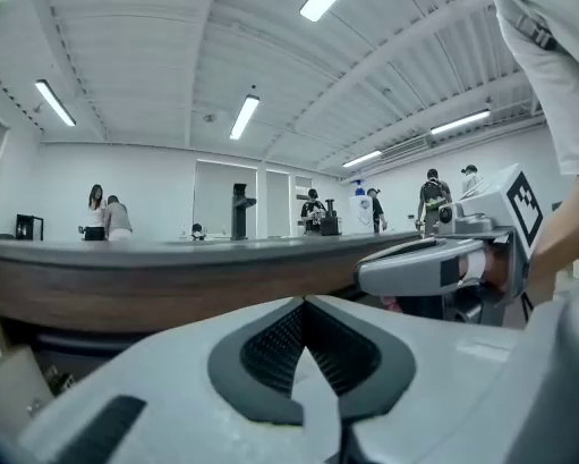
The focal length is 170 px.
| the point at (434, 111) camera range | 7 feet |
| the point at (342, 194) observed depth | 18 feet |
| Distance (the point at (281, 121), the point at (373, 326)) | 12 feet |
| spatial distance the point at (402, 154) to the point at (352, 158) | 4 feet |
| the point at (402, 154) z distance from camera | 12 feet |
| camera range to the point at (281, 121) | 10 feet |
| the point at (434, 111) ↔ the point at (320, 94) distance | 7 feet |
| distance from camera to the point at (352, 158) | 14 feet |
